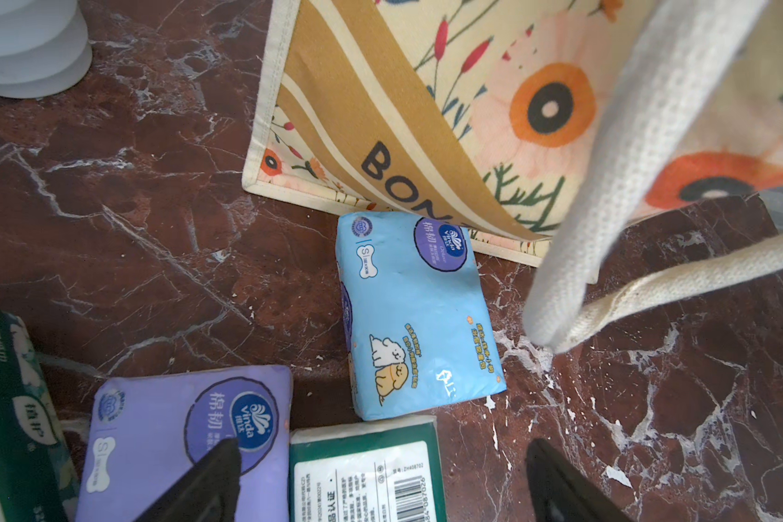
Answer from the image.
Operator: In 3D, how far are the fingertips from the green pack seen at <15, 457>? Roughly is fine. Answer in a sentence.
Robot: The fingertips are 8 inches from the green pack seen at <15, 457>.
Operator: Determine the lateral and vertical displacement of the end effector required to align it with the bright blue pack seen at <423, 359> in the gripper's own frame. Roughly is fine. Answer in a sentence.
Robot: To line the gripper up with the bright blue pack seen at <423, 359> in its own frame, it should move 1 inch right and 2 inches down.
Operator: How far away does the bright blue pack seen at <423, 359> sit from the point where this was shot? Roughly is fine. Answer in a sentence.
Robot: It's about 8 inches away.
